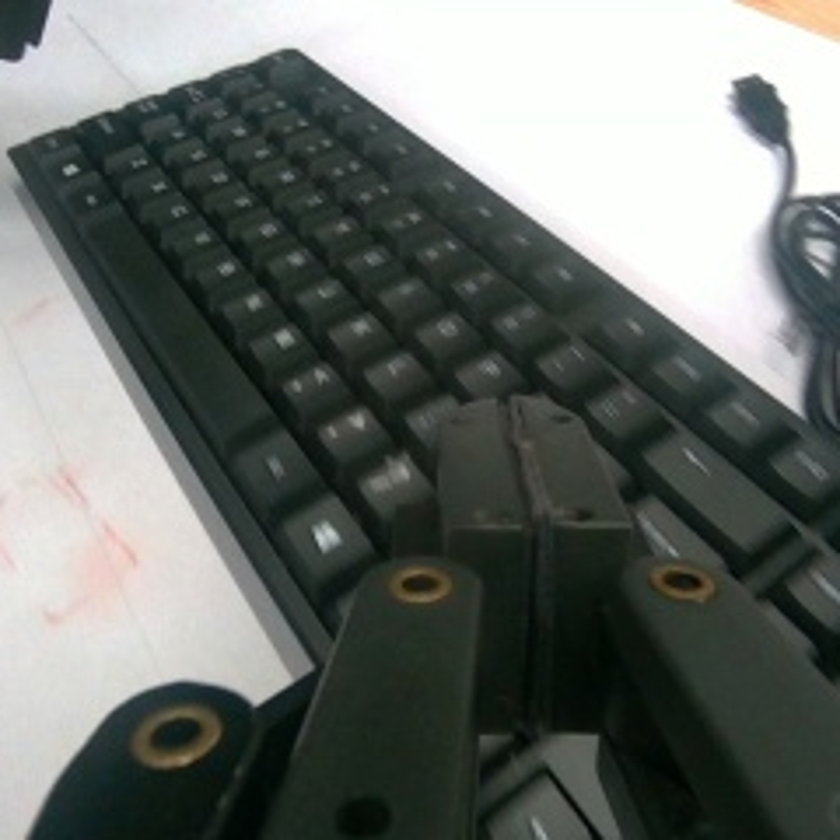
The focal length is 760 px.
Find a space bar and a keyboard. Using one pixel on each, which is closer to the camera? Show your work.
Space bar: at (232, 414), depth: about 19.1 cm
Keyboard: at (330, 288), depth: about 21.8 cm
Depths: 19.1 < 21.8
Answer: space bar
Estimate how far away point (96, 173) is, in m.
0.27
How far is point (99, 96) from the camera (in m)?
0.34
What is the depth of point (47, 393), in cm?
22.3
